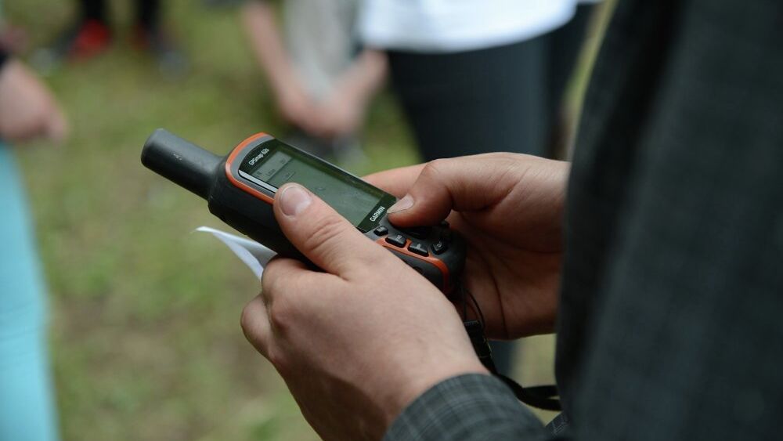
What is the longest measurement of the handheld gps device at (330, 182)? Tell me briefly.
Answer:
0.151 metres, roughly.
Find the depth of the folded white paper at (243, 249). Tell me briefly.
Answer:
Close to 0.537 metres.
